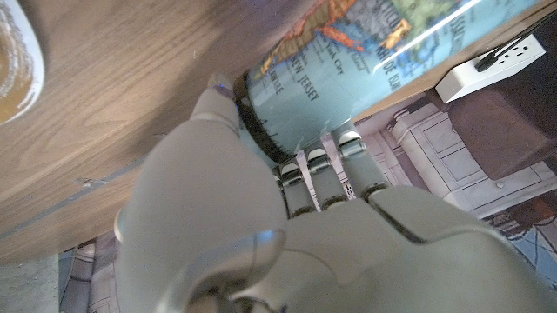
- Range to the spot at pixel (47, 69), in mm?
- around 146 mm
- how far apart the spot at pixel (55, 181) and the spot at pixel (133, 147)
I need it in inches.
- around 5.2 in
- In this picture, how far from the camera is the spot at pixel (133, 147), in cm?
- around 27.3 cm
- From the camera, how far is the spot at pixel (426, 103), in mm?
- around 450 mm
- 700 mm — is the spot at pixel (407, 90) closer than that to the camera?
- yes
